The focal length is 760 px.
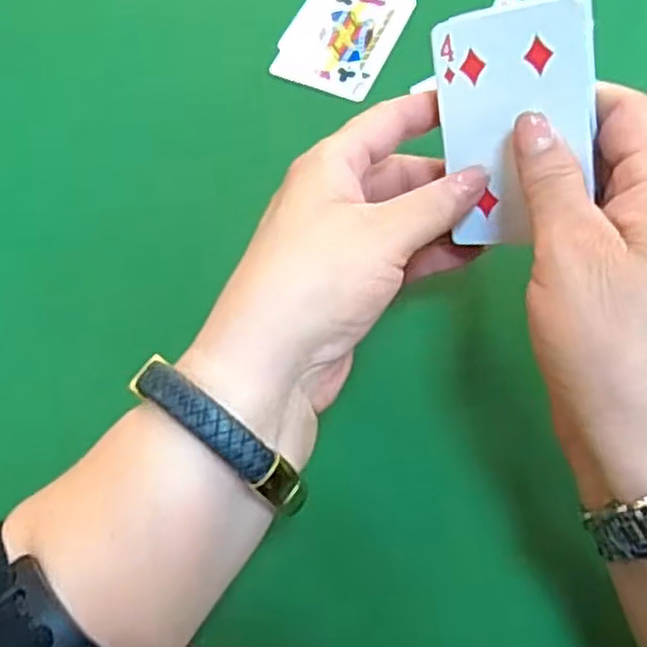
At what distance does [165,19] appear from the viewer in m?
0.573

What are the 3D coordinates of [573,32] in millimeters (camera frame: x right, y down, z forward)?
(88, -103, 272)

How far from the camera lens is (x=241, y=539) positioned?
0.821 feet

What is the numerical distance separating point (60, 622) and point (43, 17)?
46.7cm

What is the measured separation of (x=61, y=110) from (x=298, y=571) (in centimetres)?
38.8

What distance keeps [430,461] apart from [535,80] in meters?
0.160

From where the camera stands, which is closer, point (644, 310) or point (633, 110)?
point (644, 310)

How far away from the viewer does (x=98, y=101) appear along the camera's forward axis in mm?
560

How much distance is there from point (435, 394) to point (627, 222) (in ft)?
0.391

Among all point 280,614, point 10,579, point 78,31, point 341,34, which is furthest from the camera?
point 78,31

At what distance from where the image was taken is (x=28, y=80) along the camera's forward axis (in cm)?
53.4

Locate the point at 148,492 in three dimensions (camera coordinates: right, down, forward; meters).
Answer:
(-0.053, 0.051, 0.229)

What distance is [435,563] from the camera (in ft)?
1.041

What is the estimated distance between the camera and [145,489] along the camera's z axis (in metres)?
0.230

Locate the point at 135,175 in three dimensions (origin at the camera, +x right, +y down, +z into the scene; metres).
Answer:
(-0.145, -0.114, 0.576)

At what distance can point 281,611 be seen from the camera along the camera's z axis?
1.025ft

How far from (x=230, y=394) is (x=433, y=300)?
137 millimetres

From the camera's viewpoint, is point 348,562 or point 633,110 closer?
point 633,110

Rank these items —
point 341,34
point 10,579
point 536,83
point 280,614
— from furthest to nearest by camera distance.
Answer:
point 341,34 → point 280,614 → point 536,83 → point 10,579

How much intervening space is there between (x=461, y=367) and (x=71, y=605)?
191 millimetres

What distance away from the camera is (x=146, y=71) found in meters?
0.574

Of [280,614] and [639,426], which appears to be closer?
[639,426]

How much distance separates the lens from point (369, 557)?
0.322 metres
